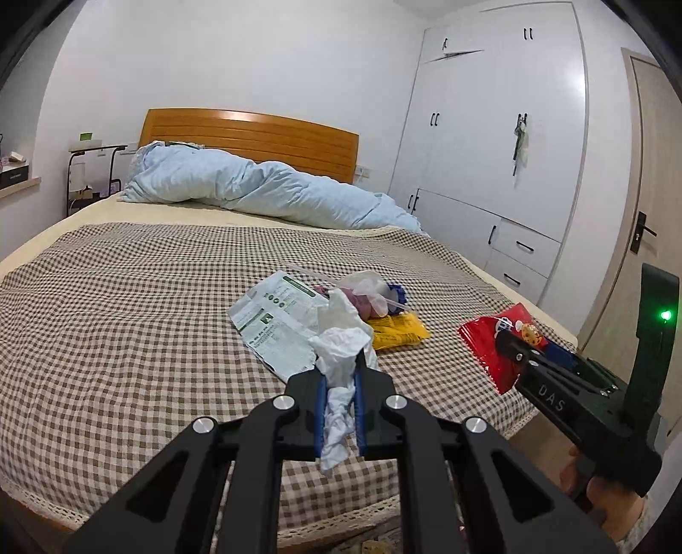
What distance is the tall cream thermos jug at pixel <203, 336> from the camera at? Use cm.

Not in view.

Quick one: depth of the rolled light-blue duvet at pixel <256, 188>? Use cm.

96.8 cm.

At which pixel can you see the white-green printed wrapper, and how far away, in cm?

<273, 328>, 32.2 cm

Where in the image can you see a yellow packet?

<399, 335>

